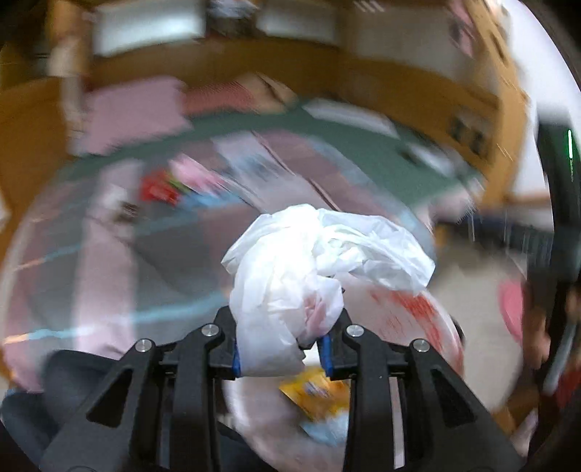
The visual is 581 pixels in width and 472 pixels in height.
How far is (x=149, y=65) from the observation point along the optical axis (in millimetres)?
908

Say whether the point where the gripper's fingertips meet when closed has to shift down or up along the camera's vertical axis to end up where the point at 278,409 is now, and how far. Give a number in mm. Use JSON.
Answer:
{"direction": "down", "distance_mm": 197}

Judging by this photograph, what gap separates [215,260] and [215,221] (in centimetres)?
10.0

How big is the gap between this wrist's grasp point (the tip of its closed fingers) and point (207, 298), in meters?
0.206

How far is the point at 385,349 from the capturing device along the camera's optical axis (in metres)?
0.068

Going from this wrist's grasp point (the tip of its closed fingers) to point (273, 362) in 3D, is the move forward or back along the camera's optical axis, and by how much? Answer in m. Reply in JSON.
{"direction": "back", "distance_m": 0.051}

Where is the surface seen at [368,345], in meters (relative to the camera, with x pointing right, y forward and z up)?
(0.031, 0.069, -0.040)

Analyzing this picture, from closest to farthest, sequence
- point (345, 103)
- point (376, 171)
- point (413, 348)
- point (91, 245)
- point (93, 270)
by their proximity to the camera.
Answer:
point (413, 348) < point (93, 270) < point (91, 245) < point (376, 171) < point (345, 103)

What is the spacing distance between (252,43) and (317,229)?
1649 millimetres

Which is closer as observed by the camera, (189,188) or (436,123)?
(189,188)

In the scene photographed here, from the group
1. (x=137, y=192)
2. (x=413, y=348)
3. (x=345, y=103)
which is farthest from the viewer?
(x=345, y=103)

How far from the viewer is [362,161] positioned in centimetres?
68.8

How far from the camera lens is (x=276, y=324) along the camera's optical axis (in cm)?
7.9

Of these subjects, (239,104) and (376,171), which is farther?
(239,104)

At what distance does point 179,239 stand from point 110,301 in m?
0.171

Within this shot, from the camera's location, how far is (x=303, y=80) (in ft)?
4.740

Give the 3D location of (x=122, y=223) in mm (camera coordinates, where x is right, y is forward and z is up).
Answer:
(-344, 395, 23)

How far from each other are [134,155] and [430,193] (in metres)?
1.019

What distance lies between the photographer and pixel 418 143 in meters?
0.973

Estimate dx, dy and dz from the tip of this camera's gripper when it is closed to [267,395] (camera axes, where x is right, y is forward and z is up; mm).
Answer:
(-19, 104, -175)

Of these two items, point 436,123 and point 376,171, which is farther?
point 436,123

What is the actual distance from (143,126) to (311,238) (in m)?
0.981

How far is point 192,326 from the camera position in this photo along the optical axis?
0.873 feet

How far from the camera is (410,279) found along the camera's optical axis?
10.3 cm

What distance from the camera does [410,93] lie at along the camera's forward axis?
3.410ft

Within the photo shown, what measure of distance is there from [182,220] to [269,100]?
0.998 metres

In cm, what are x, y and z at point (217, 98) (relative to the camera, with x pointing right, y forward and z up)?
(-34.5, 100.3, 72.4)
